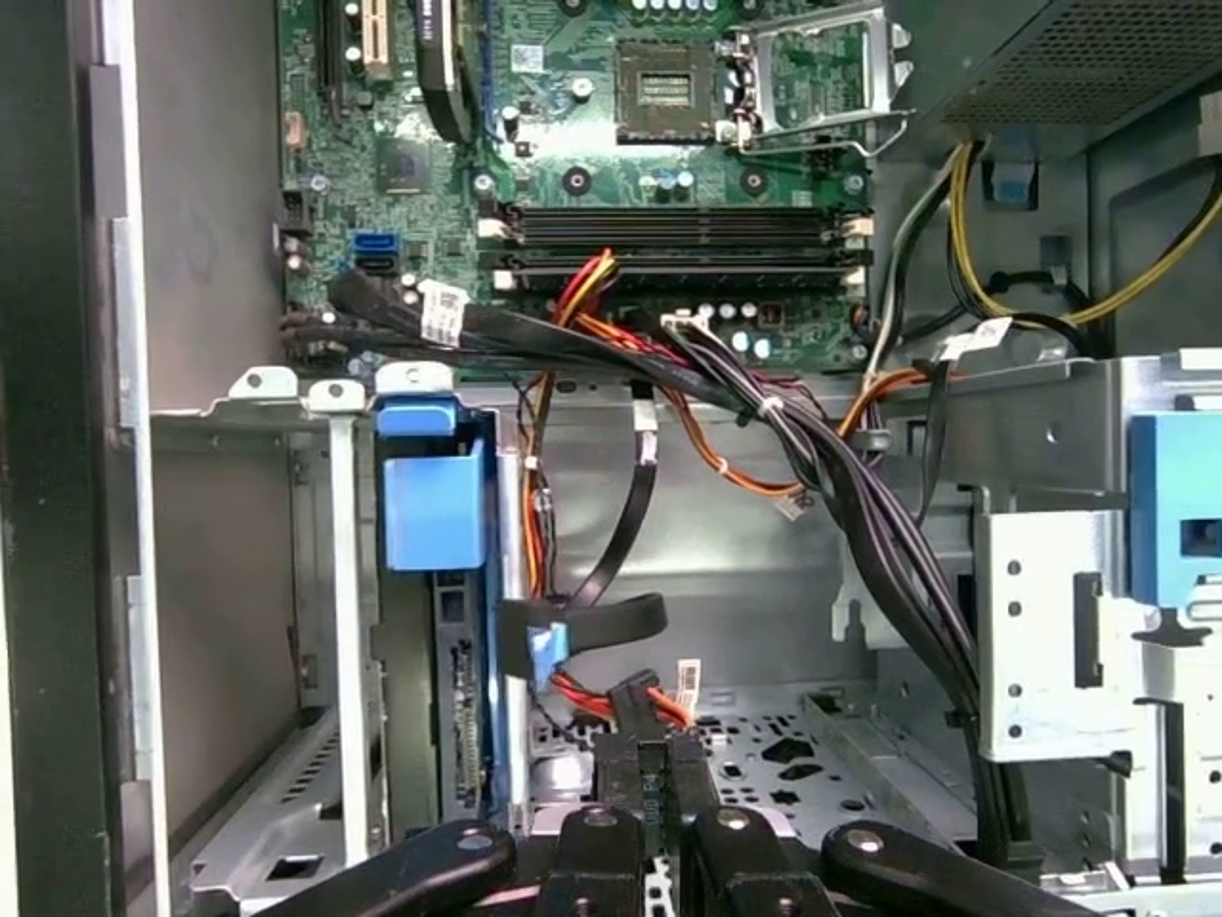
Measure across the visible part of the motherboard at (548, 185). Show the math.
Actual size ≈ 24.2 cm
Edges: (285, 185), (867, 185)
Apparent size = 867 - 285 = 582 px
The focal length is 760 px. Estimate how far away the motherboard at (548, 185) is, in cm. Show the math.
Depth = focal length × actual size / apparent size = 760 × 24.2 / 582 = 31.6 cm
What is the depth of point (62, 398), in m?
0.15
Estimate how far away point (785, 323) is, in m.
0.32
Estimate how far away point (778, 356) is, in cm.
32.2
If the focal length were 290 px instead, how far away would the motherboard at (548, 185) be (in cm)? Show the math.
Depth = focal length × actual size / apparent size = 290 × 24.2 / 582 = 12.1 cm
